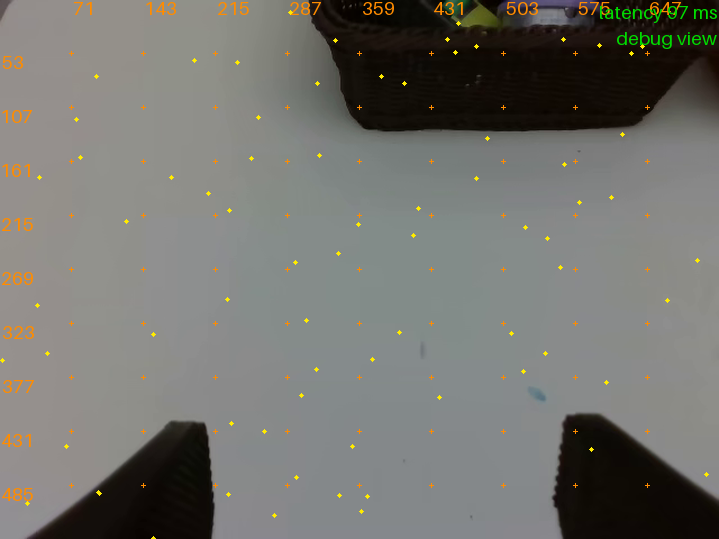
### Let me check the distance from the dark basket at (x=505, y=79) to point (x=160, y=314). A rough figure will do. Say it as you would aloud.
two hundred ninety-one millimetres

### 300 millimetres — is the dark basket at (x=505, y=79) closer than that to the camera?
no

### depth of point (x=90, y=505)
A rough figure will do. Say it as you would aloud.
ninety-one millimetres

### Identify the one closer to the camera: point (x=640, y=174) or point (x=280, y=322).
point (x=280, y=322)

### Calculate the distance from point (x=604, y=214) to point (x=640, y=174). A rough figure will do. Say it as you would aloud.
fifty-seven millimetres

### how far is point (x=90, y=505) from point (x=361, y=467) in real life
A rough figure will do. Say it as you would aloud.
two hundred ninety-nine millimetres

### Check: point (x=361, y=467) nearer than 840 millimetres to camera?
yes

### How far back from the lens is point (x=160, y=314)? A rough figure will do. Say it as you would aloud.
four hundred thirty-one millimetres

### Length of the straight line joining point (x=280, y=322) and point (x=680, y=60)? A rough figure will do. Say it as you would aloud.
three hundred thirty-three millimetres

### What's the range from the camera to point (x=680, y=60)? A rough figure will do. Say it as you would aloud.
four hundred eighty-two millimetres

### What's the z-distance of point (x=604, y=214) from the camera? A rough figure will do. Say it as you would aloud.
five hundred nine millimetres

